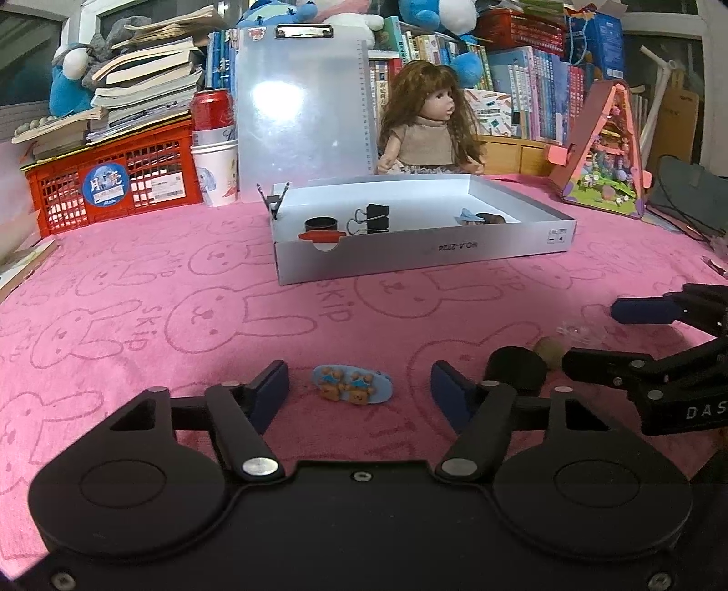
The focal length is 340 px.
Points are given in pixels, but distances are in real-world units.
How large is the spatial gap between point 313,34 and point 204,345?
1.711 feet

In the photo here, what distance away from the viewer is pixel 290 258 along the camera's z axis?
24.0cm

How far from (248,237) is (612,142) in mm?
599

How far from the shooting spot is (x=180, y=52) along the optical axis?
380 millimetres

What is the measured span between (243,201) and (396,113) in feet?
0.905

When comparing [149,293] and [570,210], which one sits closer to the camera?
[149,293]

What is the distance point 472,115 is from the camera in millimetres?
533

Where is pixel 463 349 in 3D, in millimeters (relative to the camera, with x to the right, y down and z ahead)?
(58, 36, 187)

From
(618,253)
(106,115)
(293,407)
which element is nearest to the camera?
(293,407)

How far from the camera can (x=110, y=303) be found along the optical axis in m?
0.228

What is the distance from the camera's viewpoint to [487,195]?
1.468 feet

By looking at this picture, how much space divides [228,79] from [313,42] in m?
0.154

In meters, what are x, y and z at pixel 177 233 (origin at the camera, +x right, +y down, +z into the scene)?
(-0.223, -0.064, 0.365)

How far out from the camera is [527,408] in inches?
3.25

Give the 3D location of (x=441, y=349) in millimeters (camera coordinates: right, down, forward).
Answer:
(45, 36, 188)

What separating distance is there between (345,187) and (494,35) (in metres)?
0.571

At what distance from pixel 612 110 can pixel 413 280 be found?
507mm

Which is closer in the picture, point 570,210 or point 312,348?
point 312,348

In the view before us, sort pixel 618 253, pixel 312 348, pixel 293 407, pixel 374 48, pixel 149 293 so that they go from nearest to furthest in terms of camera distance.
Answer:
pixel 293 407, pixel 312 348, pixel 149 293, pixel 618 253, pixel 374 48

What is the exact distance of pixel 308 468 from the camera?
6.0 cm

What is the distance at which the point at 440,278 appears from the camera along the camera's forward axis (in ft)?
0.847

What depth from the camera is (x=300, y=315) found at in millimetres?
217
